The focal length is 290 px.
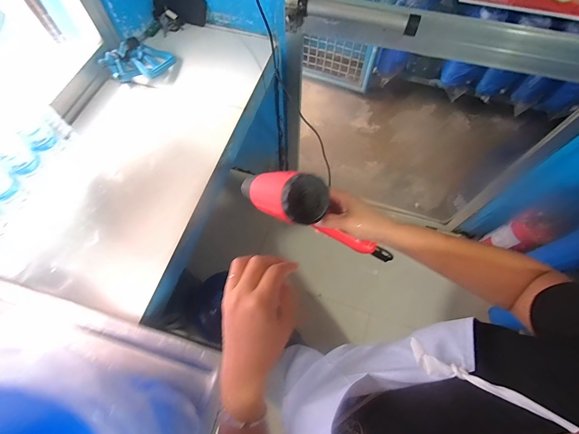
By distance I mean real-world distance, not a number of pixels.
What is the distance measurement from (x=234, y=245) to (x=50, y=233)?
765 mm

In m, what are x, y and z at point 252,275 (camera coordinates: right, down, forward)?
(-0.039, 0.062, 0.311)

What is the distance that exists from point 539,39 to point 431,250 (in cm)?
65.1

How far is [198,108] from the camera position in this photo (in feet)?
2.712

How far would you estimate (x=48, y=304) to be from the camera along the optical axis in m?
0.533

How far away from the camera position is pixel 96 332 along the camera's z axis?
1.757 feet

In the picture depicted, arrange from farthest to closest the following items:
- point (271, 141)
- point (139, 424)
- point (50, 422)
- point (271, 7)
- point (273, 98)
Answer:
point (271, 141) > point (273, 98) > point (271, 7) > point (139, 424) > point (50, 422)

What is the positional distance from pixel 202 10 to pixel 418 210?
4.622ft

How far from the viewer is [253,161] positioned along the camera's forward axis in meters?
1.627

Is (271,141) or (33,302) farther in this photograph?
(271,141)

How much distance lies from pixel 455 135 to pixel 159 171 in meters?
1.825

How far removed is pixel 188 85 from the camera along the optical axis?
2.796ft

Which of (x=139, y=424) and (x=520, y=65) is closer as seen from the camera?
(x=139, y=424)

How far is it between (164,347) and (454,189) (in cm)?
196.8

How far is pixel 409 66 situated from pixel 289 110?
3.466ft

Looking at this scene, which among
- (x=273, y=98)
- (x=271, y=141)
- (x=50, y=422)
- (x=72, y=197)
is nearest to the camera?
(x=50, y=422)

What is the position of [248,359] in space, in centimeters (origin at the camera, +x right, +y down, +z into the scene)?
(-4.1, 14.4, 29.8)

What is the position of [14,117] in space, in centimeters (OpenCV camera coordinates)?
(-61.9, -22.4, 66.5)

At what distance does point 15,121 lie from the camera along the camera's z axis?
26.02 inches

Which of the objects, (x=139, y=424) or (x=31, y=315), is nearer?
(x=139, y=424)

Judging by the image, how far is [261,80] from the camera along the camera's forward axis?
2.933ft

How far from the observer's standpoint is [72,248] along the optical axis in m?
0.743

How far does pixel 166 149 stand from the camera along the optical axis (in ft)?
2.446
